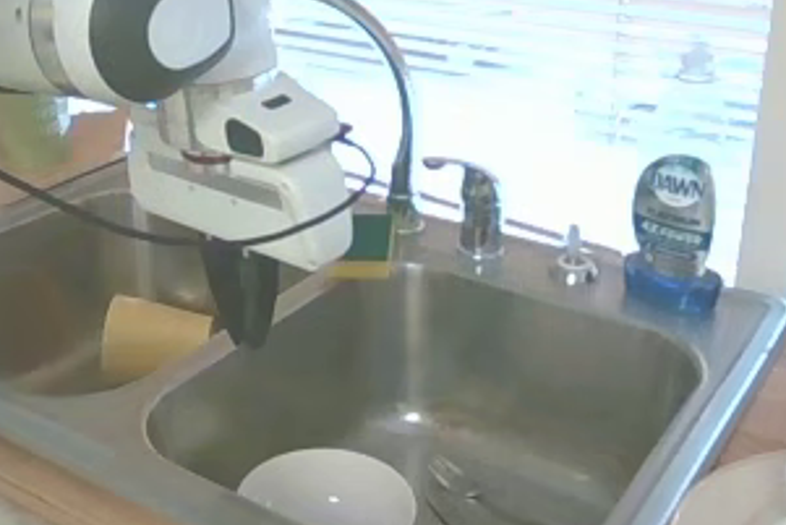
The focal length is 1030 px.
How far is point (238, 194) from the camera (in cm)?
71.1
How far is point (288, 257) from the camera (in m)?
0.695
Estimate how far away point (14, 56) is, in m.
0.598
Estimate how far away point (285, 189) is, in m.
0.659
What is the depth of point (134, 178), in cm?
78.9
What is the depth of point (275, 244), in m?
0.699
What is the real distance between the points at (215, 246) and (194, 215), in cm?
2.9
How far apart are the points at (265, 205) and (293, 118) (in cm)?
6.4
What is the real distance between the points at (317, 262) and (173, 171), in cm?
14.6
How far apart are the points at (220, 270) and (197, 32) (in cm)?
22.3
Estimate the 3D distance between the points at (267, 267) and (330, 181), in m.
0.104
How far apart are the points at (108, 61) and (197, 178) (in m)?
0.182
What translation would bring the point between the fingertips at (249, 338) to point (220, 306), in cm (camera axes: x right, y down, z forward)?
-2.1, -2.5, -0.9
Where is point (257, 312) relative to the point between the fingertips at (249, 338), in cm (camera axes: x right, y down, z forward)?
1.0, -2.3, -3.6
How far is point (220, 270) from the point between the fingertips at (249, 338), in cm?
6.3
